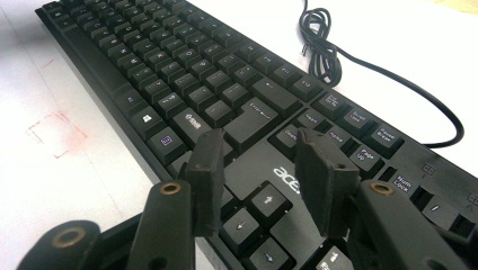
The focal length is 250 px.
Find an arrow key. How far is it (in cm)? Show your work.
Location: (242, 221)
Opposite edges: (227, 244), (254, 218)
Apparent size = √((254 - 227)² + (244 - 218)²) = 37 px
Physical size ≈ 1.7 cm
Distance = focal length · physical size / apparent size = 250 · 1.7 / 37 = 11.5 cm
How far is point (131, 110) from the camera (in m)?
0.165
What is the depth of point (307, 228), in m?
0.119
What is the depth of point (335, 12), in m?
0.278
